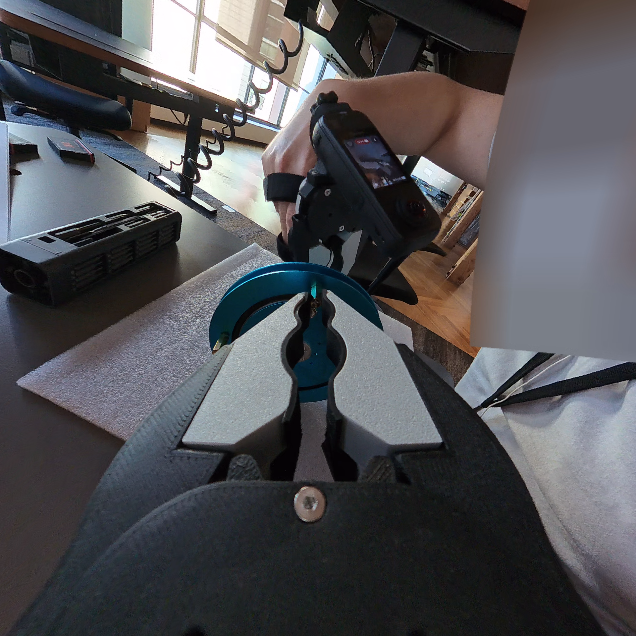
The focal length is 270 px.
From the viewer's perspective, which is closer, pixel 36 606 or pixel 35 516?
pixel 36 606

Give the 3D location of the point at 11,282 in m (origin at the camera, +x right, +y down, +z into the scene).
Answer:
(-0.224, -0.026, 0.196)

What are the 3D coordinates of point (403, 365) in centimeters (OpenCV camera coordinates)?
(2.8, 1.5, 8.6)

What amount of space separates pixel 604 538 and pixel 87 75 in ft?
5.55

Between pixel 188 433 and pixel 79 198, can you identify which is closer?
pixel 188 433

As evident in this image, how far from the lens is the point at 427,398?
75mm

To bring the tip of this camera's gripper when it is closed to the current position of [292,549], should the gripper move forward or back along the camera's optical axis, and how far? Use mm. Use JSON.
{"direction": "back", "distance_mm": 108}

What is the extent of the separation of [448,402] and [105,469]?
17.9cm

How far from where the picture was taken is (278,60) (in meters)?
4.24

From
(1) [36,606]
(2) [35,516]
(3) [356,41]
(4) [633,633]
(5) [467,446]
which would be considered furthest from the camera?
(3) [356,41]

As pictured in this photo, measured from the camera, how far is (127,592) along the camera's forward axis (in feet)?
0.13

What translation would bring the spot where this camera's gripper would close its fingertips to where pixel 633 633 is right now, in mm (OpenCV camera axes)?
(216, 230, 30)

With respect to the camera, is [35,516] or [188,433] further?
[35,516]

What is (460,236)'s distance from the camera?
4986 millimetres

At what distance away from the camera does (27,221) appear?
266 millimetres

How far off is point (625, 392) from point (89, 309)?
1.468 ft

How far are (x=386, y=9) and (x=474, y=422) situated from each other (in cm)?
74.6

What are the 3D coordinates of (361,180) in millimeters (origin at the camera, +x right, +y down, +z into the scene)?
(28, -89, 172)

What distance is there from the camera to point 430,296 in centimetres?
275.7

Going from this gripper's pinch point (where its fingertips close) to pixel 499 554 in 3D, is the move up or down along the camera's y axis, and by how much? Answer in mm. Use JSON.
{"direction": "down", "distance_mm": 53}

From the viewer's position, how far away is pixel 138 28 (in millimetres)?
2375

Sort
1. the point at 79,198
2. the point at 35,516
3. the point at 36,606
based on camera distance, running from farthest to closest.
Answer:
the point at 79,198
the point at 35,516
the point at 36,606

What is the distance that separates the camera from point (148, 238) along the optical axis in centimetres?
28.0

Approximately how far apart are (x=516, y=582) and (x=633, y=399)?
11.16 inches

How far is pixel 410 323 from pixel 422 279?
47.91 inches

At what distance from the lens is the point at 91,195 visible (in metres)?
0.34

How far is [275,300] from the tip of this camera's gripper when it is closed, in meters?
0.03
